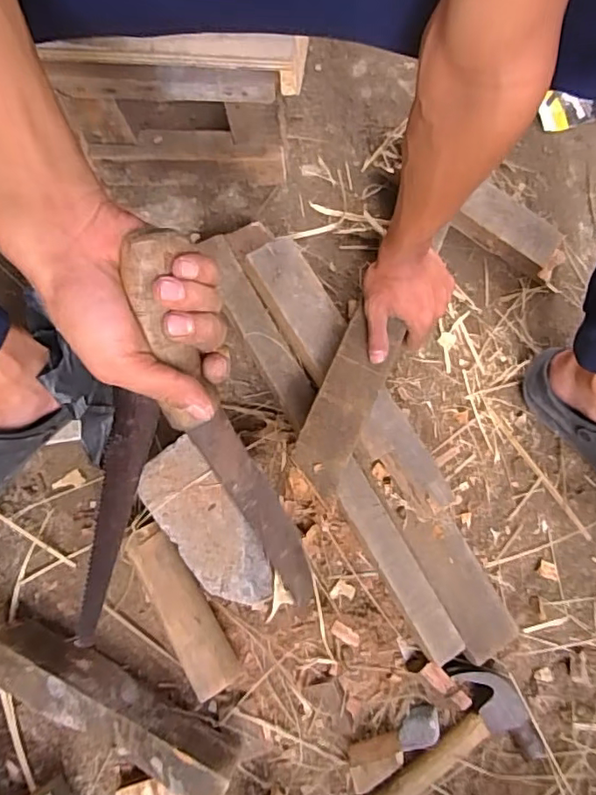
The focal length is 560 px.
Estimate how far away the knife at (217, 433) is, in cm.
39.3
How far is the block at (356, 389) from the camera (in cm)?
56.3
